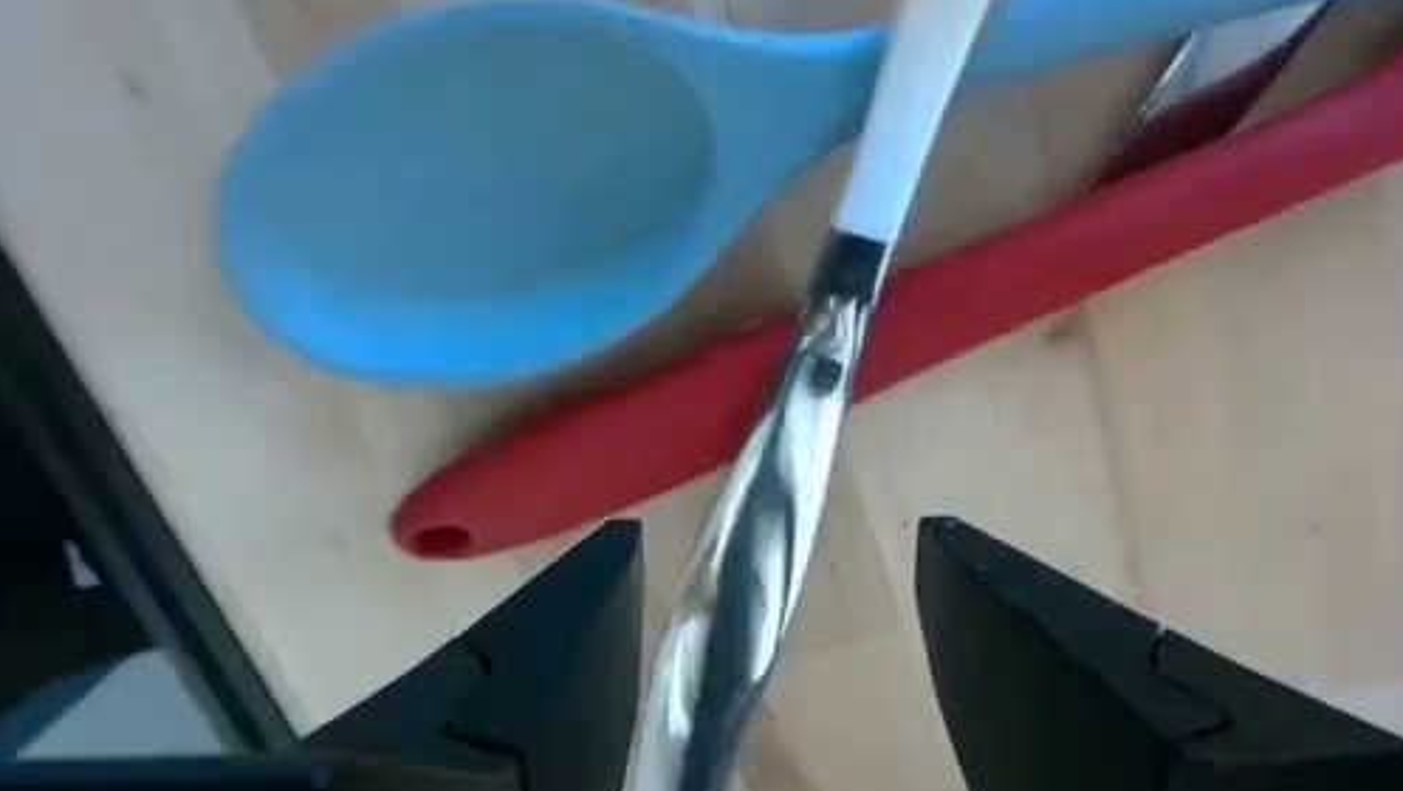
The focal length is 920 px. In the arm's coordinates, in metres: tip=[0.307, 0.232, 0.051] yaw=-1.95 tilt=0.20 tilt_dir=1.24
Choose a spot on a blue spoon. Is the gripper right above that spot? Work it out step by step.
Blue spoon: at (492, 204)
Going straight down, the gripper lands at: (825, 465)
Gap right in the image: about -0.054 m
Gap up in the image: about 0.035 m
Image right, in the arm's axes = (cos(yaw), sin(yaw)) = (cos(-1.95), sin(-1.95)) = (-0.370, -0.929)
Image up, in the arm's axes = (-sin(yaw), cos(yaw)) = (0.929, -0.370)
Move = gap right * image right + gap up * image up = -0.054 * (-0.370, -0.929) + 0.035 * (0.929, -0.370) = (0.052, 0.037) m
Goal = tip + move = (0.307, 0.232) + (0.052, 0.037) = (0.359, 0.269) m
Length of the move = sqrt(0.052^2 + 0.037^2) = 0.064 m
Lined up (within 0.02 m)? 0.064 >= 0.02, so no
